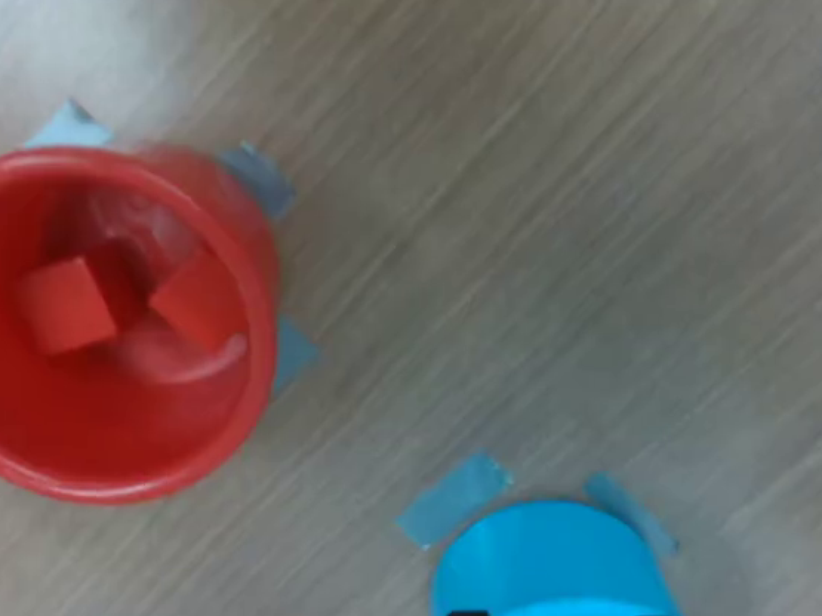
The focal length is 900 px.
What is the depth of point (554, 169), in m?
0.28
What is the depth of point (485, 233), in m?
0.29
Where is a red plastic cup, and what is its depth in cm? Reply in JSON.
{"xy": [125, 415], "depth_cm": 27.9}
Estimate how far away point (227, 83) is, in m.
0.28
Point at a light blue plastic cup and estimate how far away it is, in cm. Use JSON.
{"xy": [563, 578], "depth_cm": 26.4}
